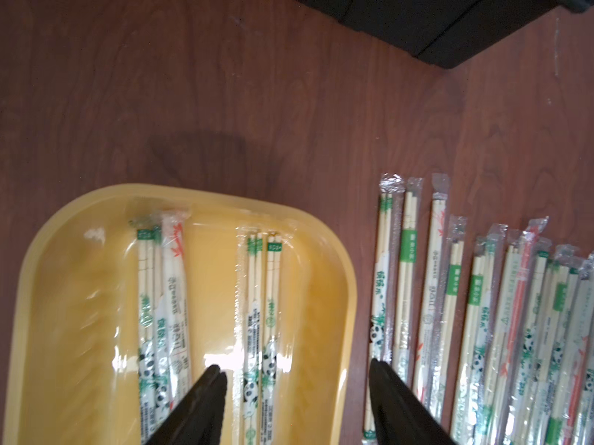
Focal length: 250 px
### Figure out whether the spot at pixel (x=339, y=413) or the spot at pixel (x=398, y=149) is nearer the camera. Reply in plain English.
It's the spot at pixel (x=339, y=413).

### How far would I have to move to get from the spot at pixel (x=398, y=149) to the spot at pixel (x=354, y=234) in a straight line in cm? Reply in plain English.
7.9 cm

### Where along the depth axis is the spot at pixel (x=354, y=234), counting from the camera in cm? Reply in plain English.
Estimated at 21.1 cm.

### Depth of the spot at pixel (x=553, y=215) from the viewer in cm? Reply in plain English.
Depth: 24.9 cm.

